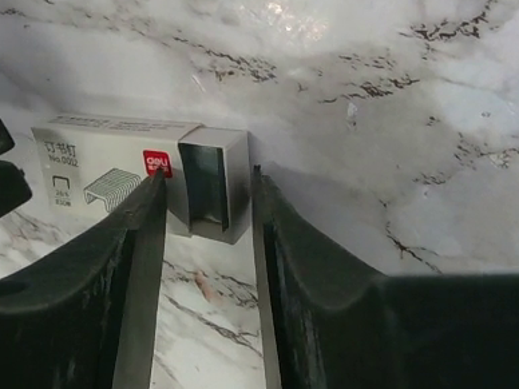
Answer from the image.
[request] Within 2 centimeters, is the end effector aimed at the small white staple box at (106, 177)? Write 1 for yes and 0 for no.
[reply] 0
